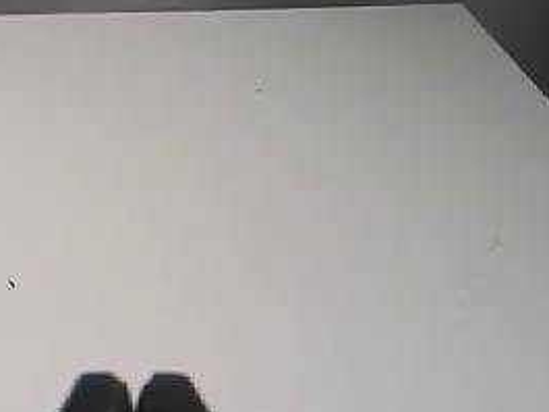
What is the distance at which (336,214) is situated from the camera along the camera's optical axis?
0.490 m

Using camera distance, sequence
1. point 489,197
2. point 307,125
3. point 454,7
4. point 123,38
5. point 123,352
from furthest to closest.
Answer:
1. point 454,7
2. point 123,38
3. point 307,125
4. point 489,197
5. point 123,352

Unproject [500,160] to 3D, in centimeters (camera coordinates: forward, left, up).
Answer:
(54.7, -11.3, 2.3)

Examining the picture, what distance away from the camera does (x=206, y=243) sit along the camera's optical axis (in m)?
0.458

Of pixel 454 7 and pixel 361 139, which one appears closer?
pixel 361 139

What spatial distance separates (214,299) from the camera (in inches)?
16.70

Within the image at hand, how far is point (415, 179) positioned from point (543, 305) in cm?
10.4

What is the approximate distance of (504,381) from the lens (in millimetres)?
403

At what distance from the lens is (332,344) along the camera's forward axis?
0.409 metres

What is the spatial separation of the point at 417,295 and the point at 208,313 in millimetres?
90

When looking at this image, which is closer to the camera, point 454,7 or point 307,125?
point 307,125

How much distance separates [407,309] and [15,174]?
19.7 centimetres

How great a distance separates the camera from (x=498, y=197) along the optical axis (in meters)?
0.517

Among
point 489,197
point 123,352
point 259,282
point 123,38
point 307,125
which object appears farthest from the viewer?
point 123,38

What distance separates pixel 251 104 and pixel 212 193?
9.9cm

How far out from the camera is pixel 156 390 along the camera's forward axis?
111 millimetres

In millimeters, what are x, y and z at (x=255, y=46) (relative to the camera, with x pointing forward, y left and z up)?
(644, 12, 100)

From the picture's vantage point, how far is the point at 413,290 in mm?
445

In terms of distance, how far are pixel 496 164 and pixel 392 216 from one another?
0.081m

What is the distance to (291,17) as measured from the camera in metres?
0.687

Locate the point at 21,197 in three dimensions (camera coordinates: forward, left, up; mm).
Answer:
(474, 119, 4)

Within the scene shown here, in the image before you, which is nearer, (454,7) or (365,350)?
(365,350)

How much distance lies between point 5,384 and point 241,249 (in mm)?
132
